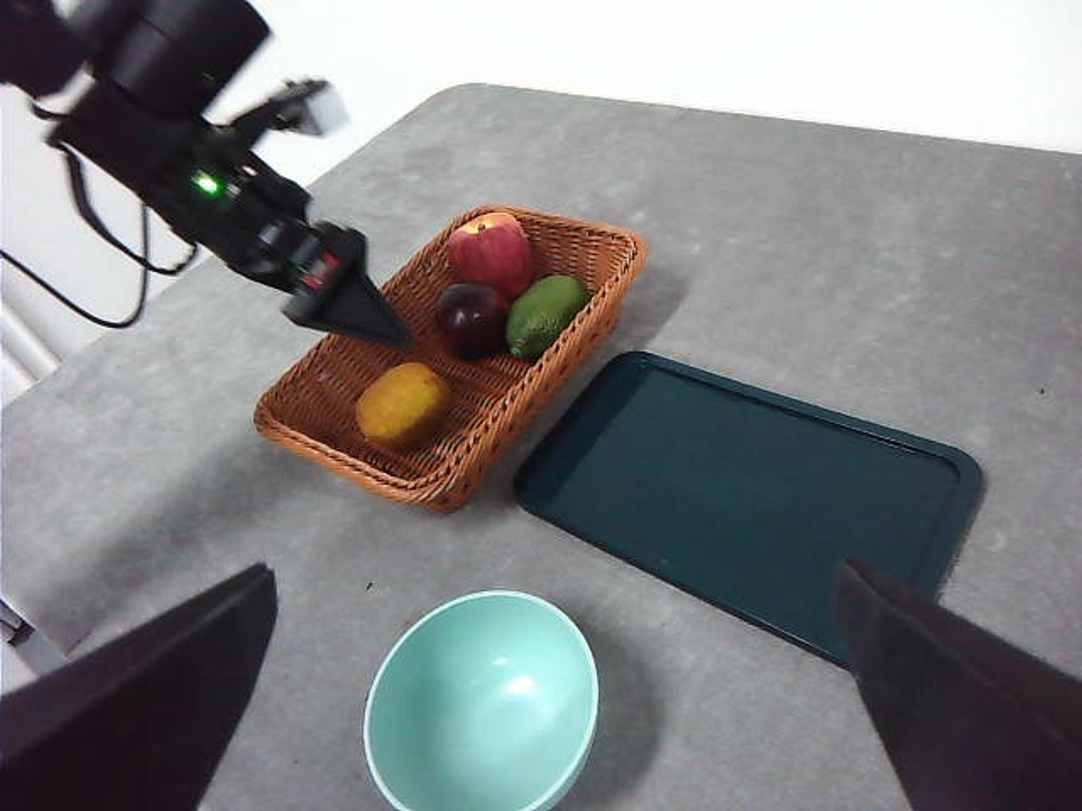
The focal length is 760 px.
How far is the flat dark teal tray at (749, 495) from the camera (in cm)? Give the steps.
True size ≈ 27.0 cm
Edge pixels: (574, 402), (944, 579)
Size in the image = √((944 − 574)² + (579 − 402)²) = 410 px
Depth = focal length × true size ÷ size in the image = 760 × 27.0 ÷ 410 = 50.0 cm
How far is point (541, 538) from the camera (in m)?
0.504
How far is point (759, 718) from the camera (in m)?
0.400
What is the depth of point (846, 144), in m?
0.742
